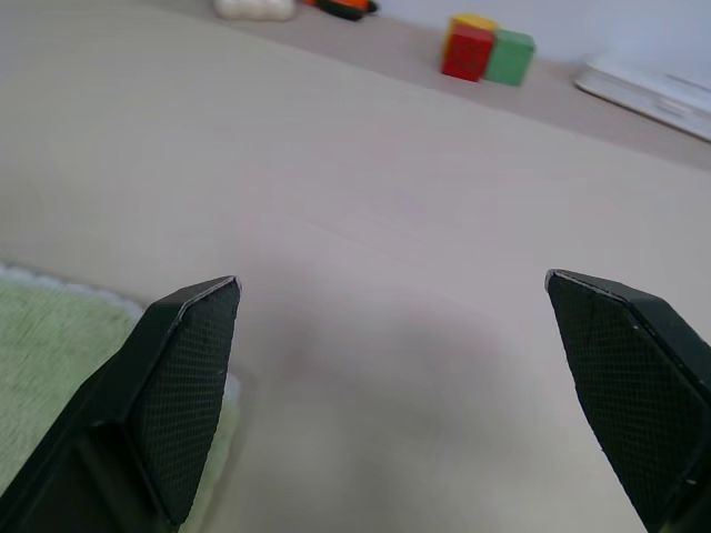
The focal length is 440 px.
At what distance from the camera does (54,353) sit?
0.504ft

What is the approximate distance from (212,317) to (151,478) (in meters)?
0.031

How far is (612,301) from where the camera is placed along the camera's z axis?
3.01 inches

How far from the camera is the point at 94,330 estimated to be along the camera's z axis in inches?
6.43

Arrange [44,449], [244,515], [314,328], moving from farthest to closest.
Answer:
[314,328], [244,515], [44,449]

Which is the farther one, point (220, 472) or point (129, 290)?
point (129, 290)

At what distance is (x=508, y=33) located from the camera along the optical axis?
430 mm

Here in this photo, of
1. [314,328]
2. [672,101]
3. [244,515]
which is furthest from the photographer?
[672,101]

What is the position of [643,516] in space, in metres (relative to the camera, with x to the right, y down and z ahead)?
(0.045, 0.039, 0.067)

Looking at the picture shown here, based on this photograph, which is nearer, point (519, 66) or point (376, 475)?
point (376, 475)

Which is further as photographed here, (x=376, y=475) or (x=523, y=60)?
(x=523, y=60)

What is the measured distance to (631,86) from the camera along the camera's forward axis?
1.400ft

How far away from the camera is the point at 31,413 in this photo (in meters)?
0.138

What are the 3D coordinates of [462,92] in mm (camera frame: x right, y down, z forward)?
(105, -165, 415)

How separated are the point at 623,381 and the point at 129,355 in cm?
7.9

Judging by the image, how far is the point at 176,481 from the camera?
0.220 feet

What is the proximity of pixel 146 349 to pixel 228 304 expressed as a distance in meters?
0.028

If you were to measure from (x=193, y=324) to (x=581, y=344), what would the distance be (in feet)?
0.241

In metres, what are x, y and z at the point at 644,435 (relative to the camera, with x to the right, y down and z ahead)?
(0.046, 0.027, 0.068)

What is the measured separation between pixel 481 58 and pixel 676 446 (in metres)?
0.438

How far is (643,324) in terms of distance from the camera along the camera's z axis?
7.1cm

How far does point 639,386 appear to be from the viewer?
0.226 feet
